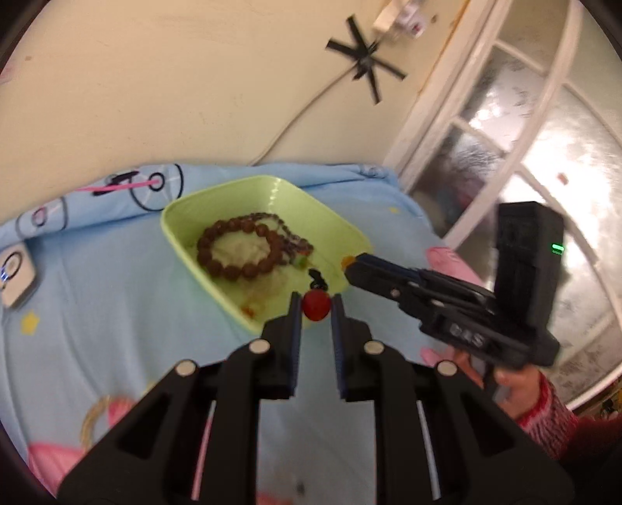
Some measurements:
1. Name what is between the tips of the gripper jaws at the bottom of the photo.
A small red ball or bead
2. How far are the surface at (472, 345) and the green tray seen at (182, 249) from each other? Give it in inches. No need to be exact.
About 8 in.
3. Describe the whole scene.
A light green tray holding beaded bracelets sits on a blue patterned sheet against a cream wall, with a frosted-glass window on the right. Two black gripper jaws reach in from the bottom with a red ball at their tips. On the right, a hand in a red sleeve holds another black gripper device.
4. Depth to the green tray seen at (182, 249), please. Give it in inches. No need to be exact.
It's 7 in away.
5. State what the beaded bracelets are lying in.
The beaded bracelets are lying in the light green tray.
